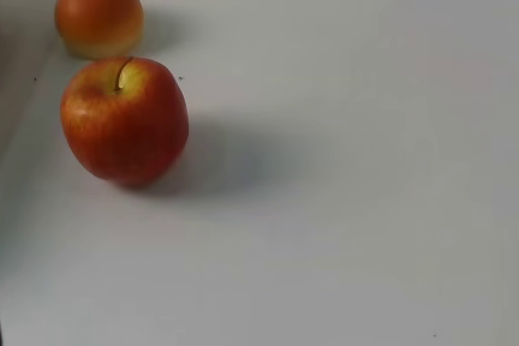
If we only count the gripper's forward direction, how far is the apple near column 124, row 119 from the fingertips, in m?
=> ~0.299 meters
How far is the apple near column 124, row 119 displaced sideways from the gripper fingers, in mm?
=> Left: 83 millimeters
